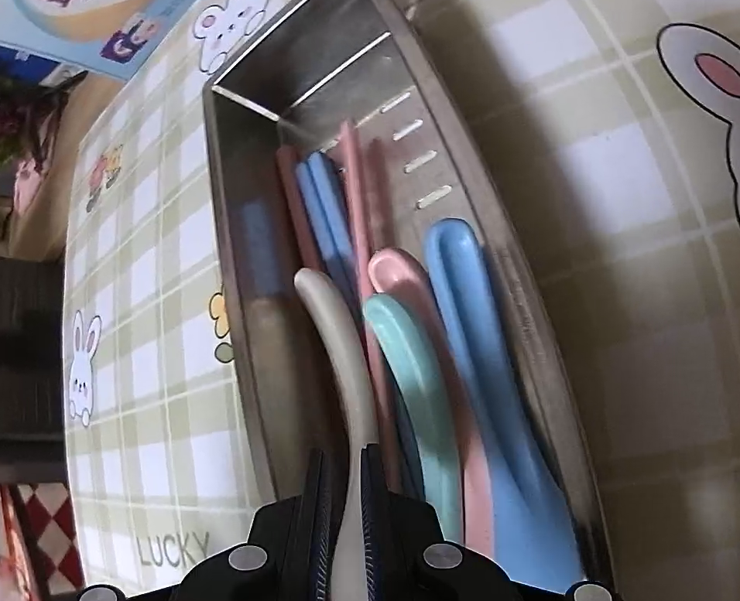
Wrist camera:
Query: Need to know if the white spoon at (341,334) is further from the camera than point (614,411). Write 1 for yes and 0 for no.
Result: 1
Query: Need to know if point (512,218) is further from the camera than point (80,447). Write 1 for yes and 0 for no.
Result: 0
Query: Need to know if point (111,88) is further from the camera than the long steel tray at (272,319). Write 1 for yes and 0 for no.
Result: 1
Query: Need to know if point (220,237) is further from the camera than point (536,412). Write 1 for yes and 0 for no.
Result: 1
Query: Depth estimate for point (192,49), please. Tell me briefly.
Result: 30.6 cm from the camera.
